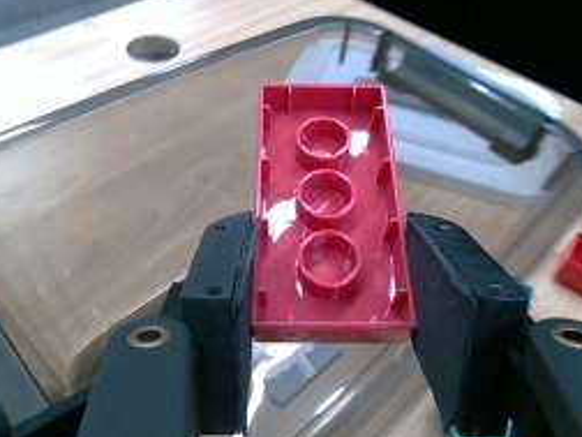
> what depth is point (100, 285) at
Roughly 26.1 cm from the viewpoint.
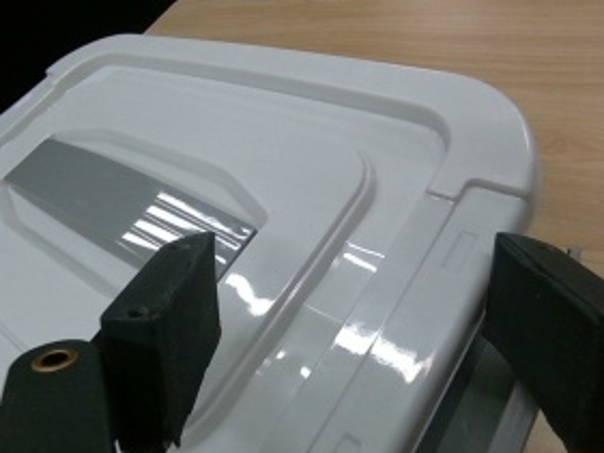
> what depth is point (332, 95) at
Roughly 17.3 cm from the viewpoint.
